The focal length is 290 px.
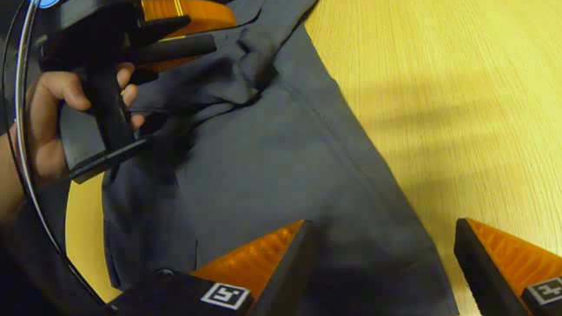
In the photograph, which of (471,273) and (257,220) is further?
(257,220)

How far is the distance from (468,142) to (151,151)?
14.50 inches

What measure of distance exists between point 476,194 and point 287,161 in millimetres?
176

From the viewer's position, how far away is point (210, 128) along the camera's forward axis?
0.353 metres

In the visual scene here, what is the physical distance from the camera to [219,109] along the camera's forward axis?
0.357 meters

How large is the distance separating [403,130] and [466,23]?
182 mm

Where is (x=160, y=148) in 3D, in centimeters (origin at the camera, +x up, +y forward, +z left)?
(0.6, 35.3, 16.6)

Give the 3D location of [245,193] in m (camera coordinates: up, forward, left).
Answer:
(-0.041, 0.283, 0.038)

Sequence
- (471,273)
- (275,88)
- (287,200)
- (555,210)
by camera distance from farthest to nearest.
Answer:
(275,88) → (287,200) → (555,210) → (471,273)

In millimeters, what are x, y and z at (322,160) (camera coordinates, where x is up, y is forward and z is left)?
(-2, 258, -39)

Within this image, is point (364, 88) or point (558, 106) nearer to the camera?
point (558, 106)

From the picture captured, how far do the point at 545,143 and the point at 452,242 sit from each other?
0.124 meters

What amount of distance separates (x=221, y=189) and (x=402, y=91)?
223mm

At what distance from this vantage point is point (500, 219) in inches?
6.19

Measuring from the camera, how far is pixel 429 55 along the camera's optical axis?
0.812ft

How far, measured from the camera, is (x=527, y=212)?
146mm

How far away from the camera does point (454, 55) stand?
0.230 metres

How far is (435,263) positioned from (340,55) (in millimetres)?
282

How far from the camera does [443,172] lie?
19.7 cm

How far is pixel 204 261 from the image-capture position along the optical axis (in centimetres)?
27.7

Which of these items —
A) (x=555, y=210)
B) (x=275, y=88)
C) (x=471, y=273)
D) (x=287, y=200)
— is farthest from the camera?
(x=275, y=88)

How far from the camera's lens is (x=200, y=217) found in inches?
11.79

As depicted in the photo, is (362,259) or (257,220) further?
(257,220)
